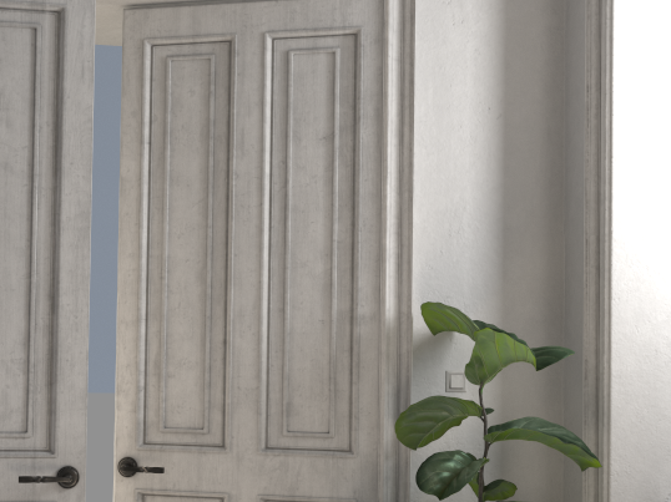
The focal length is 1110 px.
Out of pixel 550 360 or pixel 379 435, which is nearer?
pixel 550 360

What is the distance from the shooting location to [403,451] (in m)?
4.07

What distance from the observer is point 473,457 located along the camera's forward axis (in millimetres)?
3757

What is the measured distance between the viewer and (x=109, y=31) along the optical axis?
479 cm

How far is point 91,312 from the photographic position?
44.2 meters

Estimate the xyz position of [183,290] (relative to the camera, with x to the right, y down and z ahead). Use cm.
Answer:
(-59, 16, 429)

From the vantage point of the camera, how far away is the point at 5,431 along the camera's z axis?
3.79 m

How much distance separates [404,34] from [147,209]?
119cm

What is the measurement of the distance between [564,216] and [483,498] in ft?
3.71

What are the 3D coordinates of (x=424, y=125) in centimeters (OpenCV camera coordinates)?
(33, -47, 424)

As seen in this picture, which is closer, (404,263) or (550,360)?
(550,360)

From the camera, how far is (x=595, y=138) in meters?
4.09

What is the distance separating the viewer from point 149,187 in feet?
14.3

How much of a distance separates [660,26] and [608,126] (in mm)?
409

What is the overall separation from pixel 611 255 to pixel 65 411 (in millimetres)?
1998

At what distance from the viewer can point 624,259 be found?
3.98 m

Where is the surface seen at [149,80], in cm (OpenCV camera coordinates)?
(-74, -68, 439)

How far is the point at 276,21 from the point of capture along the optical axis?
14.2ft

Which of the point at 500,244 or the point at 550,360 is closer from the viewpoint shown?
the point at 550,360

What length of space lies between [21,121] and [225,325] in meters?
1.08

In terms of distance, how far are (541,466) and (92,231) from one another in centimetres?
4132
